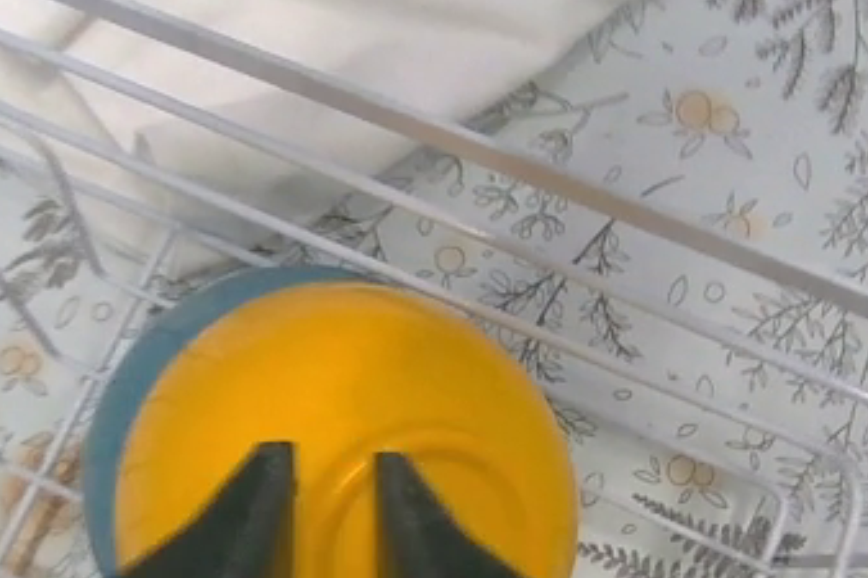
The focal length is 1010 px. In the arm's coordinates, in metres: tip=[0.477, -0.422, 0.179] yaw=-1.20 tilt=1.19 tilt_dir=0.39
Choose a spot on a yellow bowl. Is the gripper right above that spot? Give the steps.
Yellow bowl: at (347, 371)
Spot straight below the gripper: (346, 512)
Offset right in the picture ≈ 0.000 m
Offset up in the picture ≈ 0.030 m
Picture right, in the arm's axes = (cos(yaw), sin(yaw)) = (cos(-1.20), sin(-1.20)) = (0.362, -0.932)
Picture up, in the arm's axes = (-sin(yaw), cos(yaw)) = (0.932, 0.362)
Move = offset right × picture right + offset up × picture up = 0.000 × (0.362, -0.932) + 0.030 × (0.932, 0.362) = (0.028, 0.011) m
New position = tip + move = (0.477, -0.422) + (0.028, 0.011) = (0.505, -0.411) m
Distance to move = √(0.028² + 0.011²) = 0.030 m
Lined up (within 0.02 m)? 0.030 ≥ 0.02, so no
